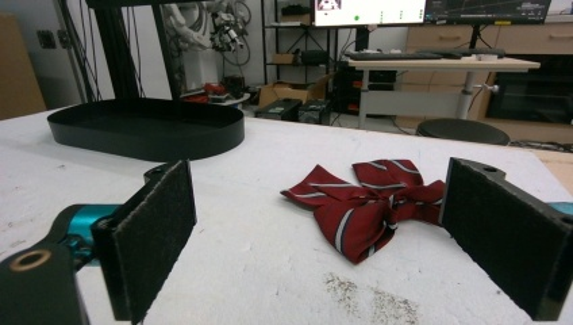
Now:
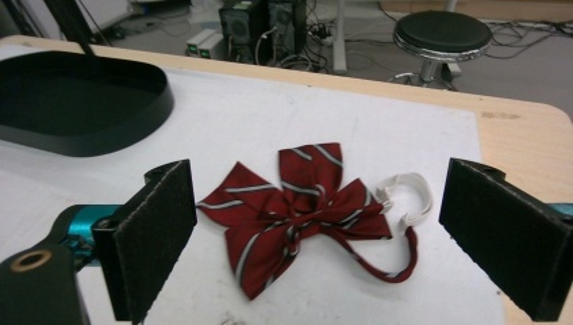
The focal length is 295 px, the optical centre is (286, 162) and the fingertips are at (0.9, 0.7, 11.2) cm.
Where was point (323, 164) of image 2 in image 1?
[400, 172]
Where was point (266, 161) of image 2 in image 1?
[342, 170]
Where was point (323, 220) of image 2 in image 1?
[418, 199]
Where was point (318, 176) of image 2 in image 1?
[398, 178]
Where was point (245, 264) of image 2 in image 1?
[344, 233]
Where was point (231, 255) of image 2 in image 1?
[324, 229]
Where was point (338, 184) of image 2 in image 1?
[420, 183]
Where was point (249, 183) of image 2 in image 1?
[330, 181]
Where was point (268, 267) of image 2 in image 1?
[368, 236]
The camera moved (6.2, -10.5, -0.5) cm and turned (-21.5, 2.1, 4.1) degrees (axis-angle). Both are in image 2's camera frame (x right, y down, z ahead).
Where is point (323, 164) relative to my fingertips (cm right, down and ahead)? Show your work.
Same point in image 1: (400, 172)
Lens distortion: small
With the camera's turn undone = (400, 172) rotated by (21.5, -2.1, -4.1) degrees = (391, 49)
Disparity in y = 49 - 164 = -115 px
Pixels from centre = 49 - 162 = -113 px
Depth = (focal length × move down - pixels from centre × move ahead) / disparity = (295 × (-10.5) - (-113) × (-0.5)) / (-115) = (-3097.5 - 56.5) / (-115) = -3154 / (-115) = 27.4 cm
Right of the camera = (x - centre x) × depth / focal length = (323 - 286) × 27.4 / 295 = 3.4 cm
Down from the camera = (y - centre y) × depth / focal length = (164 - 162) × 27.4 / 295 = 0.2 cm
From the fingertips = (right, down, depth) - fingertips = (3.4, 0.2, 27.4) - (0.9, 0.7, 11.2) = (2.5, -0.5, 16.2) cm
If I closed now, would that point be between the fingertips? no
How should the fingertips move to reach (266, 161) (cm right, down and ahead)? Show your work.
Same point in image 1: (342, 170)
Lens distortion: small
With the camera's turn undone = (342, 170) rotated by (21.5, -2.1, -4.1) degrees = (330, 51)
Disparity in y = 51 - 161 = -110 px
Pixels from centre = 51 - 162 = -111 px
Depth = (focal length × move down - pixels from centre × move ahead) / disparity = (295 × (-10.5) - (-111) × (-0.5)) / (-110) = (-3097.5 - 55.5) / (-110) = -3153 / (-110) = 28.7 cm
Right of the camera = (x - centre x) × depth / focal length = (266 - 286) × 28.7 / 295 = -1.9 cm
Down from the camera = (y - centre y) × depth / focal length = (161 - 162) × 28.7 / 295 = -0.1 cm
From the fingertips = (right, down, depth) - fingertips = (-1.9, -0.1, 28.7) - (0.9, 0.7, 11.2) = (-2.8, -0.8, 17.5) cm
If I closed now, would that point be between the fingertips? no
